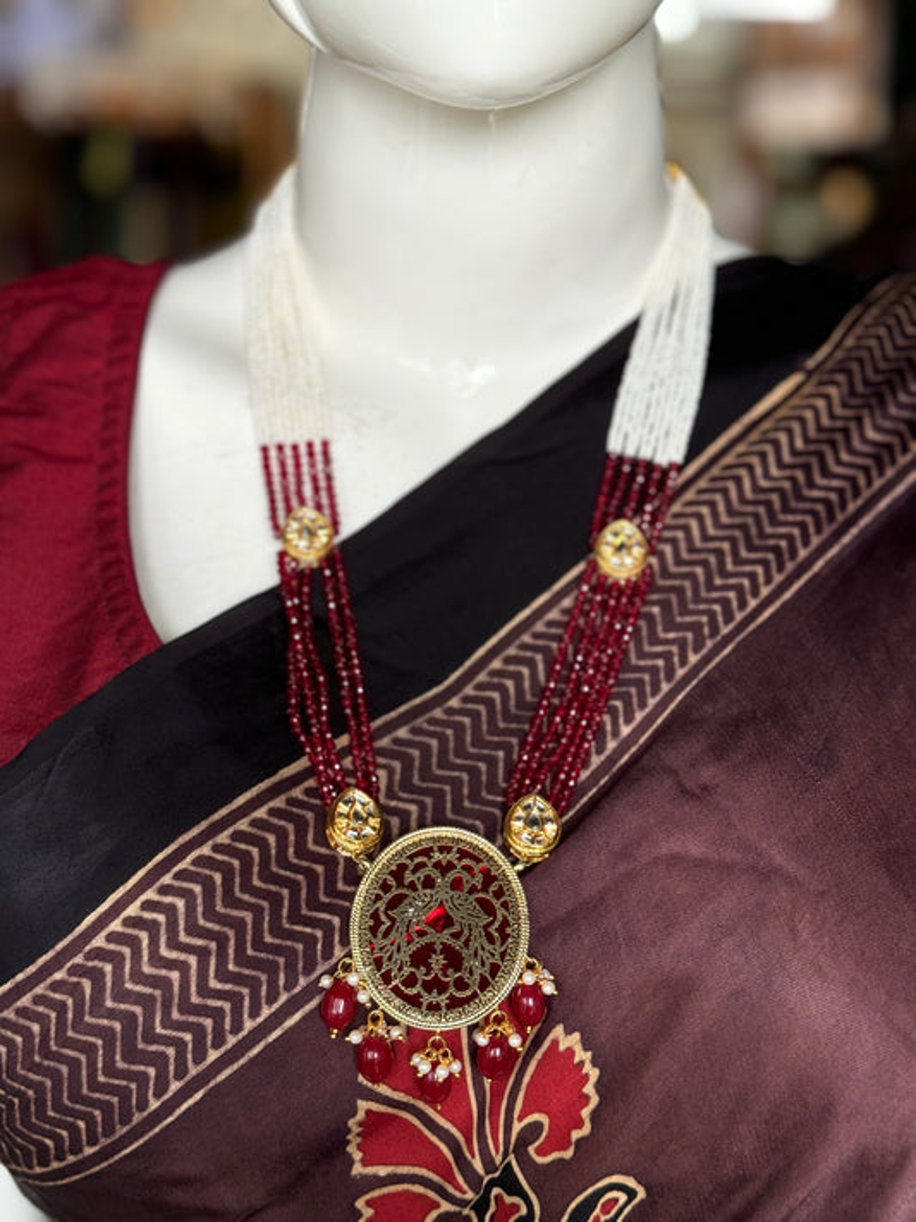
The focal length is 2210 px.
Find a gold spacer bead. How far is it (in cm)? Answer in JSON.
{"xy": [354, 824], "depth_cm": 64.0}
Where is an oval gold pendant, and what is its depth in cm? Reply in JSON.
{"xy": [439, 928], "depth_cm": 63.7}
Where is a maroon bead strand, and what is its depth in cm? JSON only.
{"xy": [301, 648], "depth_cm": 67.2}
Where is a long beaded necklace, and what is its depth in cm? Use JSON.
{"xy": [454, 873], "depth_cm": 63.7}
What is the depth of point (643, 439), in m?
0.710
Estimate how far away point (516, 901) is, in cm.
63.4
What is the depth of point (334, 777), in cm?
65.3
